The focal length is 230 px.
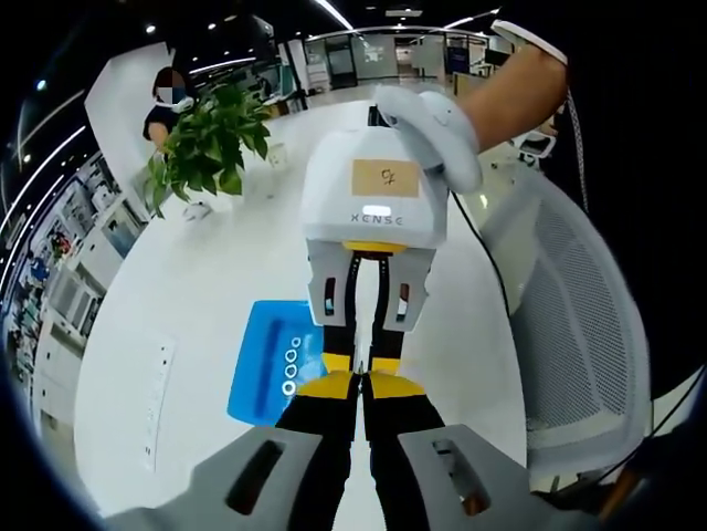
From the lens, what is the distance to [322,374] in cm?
28.0

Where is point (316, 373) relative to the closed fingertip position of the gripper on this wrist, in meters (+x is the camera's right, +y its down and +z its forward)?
(-0.060, 0.081, 0.166)

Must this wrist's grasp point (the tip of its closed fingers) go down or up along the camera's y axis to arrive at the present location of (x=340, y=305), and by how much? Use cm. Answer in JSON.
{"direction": "up", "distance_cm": 3.2}

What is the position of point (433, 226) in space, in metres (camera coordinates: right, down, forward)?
(0.029, -0.016, 0.087)

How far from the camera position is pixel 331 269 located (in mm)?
155

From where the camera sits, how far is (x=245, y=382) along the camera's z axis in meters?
0.251

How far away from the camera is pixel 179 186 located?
1.445ft

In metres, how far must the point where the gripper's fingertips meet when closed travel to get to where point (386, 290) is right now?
0.064

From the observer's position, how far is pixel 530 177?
0.910ft

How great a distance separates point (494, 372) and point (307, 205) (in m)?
0.299

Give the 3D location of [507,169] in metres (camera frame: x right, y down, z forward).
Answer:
(1.479, -0.966, 1.841)

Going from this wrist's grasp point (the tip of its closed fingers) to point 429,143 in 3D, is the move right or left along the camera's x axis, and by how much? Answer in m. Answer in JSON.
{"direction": "right", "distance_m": 0.026}

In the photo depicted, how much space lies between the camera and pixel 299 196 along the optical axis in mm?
561

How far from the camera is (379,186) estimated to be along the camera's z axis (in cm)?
8.4

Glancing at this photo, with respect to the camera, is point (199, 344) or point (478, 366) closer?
point (478, 366)

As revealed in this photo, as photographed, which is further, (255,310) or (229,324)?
(229,324)

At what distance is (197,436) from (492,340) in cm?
46.5

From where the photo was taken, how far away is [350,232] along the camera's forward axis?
0.291 feet

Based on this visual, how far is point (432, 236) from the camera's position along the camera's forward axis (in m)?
0.090

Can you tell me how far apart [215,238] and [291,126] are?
907 mm

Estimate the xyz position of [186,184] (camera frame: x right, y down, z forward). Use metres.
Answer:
(-0.400, -0.191, 0.407)

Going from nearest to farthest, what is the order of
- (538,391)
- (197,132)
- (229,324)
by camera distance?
(538,391) < (229,324) < (197,132)

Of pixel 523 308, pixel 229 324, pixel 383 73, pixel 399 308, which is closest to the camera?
pixel 399 308

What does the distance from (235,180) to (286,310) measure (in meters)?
0.358

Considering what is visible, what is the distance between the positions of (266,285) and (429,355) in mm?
290

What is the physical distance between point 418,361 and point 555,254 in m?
0.259
